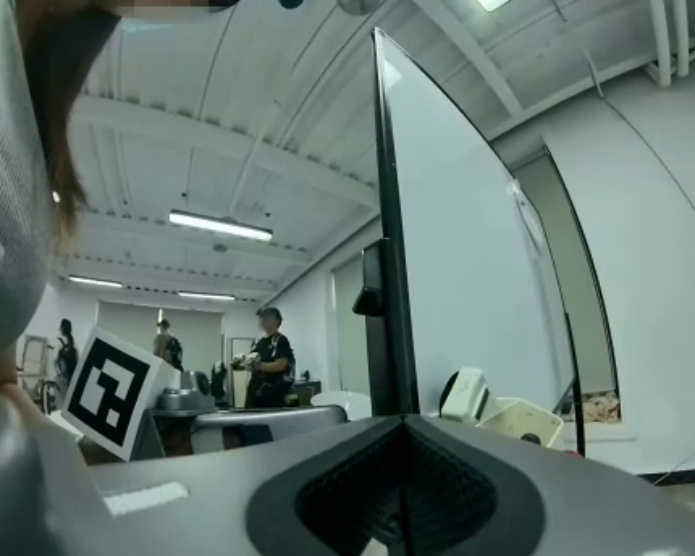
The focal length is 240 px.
Query: Can you estimate how far the surface at 585,259 is from the surface at 542,138, in cm? Number only.
Result: 101.0
Query: Has the surface at 542,138 got more than 60 cm of space between it and the camera? Answer yes or no.
Result: yes
Query: Tell me the distance from the camera to the surface at 577,356. I need it in cm. Number only.
Result: 103.0
Query: distance camera the surface at 585,259
I need it in cm. Number only.
Result: 109.4
Query: Could you work out the distance between the surface at 577,356 and the surface at 353,369, in cm? Number only.
Result: 254.7
Query: Verify: the surface at 204,275 has smaller depth from the camera than the surface at 353,369. Answer yes or no.
Result: no
Query: what depth is the surface at 568,91 at
I need it in cm. Number only.
Result: 102.1
Query: Camera-to-surface at 598,146 range, in cm? Number only.
Result: 98.0
